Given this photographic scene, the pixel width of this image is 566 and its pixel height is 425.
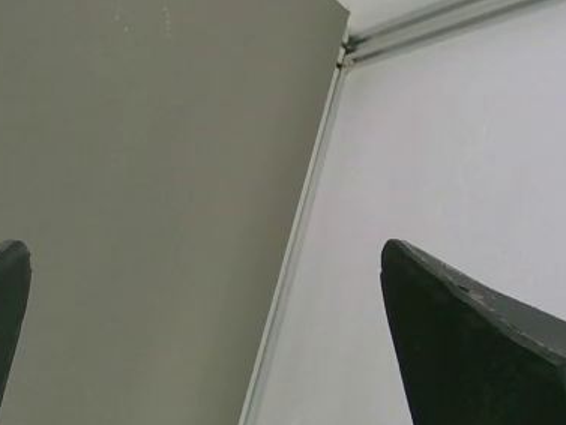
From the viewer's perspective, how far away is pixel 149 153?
497 millimetres

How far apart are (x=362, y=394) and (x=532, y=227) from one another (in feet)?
0.659

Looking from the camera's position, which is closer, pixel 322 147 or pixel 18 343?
pixel 18 343

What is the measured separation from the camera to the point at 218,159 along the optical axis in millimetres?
548

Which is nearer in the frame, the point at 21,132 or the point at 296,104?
the point at 21,132

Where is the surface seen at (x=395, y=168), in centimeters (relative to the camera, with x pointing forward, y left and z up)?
(61.9, -11.4, 4.6)

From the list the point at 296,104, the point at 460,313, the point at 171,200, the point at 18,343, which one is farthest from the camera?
the point at 296,104

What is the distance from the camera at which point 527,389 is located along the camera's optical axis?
0.087m

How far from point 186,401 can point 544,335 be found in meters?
0.458

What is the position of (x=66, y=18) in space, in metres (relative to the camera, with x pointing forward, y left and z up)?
(0.451, 0.175, 0.157)

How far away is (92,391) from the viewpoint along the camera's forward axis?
1.477 ft

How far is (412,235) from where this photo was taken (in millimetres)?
571

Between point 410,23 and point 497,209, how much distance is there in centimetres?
25.8

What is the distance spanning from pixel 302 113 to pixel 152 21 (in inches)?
7.67

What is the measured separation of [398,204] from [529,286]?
15.5 centimetres

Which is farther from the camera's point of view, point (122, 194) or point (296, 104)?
point (296, 104)

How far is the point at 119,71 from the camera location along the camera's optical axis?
0.481 metres

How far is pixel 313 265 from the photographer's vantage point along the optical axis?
2.070 ft

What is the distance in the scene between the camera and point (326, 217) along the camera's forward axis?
25.61 inches

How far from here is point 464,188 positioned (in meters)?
0.552

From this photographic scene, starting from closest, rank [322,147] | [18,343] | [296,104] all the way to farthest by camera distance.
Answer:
[18,343] → [296,104] → [322,147]

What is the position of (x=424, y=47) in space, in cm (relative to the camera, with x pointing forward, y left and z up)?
(66.2, -15.6, 18.4)

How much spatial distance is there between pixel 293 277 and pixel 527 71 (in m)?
0.296
